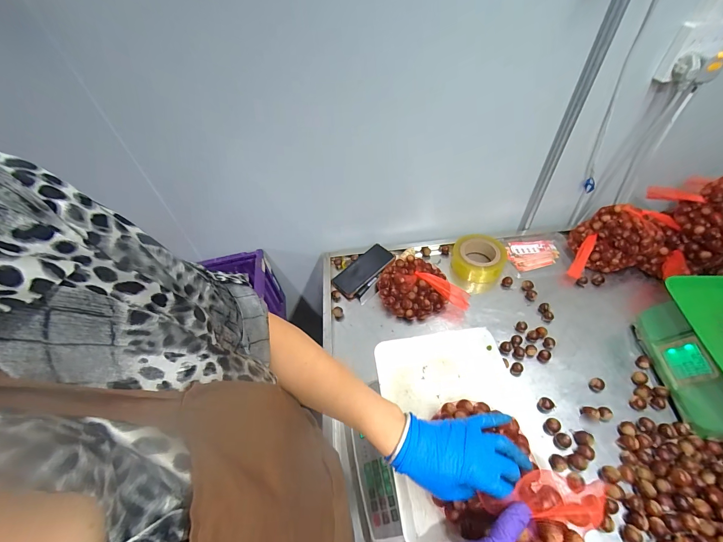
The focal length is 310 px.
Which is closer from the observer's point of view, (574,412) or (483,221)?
(574,412)

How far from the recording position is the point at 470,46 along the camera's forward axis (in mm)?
453

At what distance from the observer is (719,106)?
3.080 ft

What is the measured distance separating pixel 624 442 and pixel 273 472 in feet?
1.879

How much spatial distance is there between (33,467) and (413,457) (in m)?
0.319

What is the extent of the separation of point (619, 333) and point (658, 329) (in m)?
0.061

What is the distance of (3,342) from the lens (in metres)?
0.136

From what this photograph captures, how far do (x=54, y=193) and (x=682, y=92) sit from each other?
2.976 ft

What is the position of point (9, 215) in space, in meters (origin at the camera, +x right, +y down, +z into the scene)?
(-0.176, -0.028, 0.153)

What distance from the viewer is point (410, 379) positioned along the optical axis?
20.27 inches

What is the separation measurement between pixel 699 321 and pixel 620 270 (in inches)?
8.17

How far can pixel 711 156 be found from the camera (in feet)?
3.478

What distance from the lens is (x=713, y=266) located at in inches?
26.65

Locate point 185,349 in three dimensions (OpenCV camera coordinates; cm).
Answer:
(-12.0, 5.4, 21.0)

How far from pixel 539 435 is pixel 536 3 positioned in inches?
26.42

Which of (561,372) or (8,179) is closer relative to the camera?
(8,179)

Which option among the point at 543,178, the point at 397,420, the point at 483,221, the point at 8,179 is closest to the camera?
the point at 8,179

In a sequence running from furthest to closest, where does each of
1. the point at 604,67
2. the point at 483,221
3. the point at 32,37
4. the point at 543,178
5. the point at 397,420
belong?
the point at 483,221 → the point at 543,178 → the point at 604,67 → the point at 32,37 → the point at 397,420

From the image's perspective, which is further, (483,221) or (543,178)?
(483,221)

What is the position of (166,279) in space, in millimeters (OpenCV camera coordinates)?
(-146, 6, 231)

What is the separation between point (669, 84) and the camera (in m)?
0.584

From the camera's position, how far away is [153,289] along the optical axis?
0.699 feet

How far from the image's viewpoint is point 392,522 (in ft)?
1.406
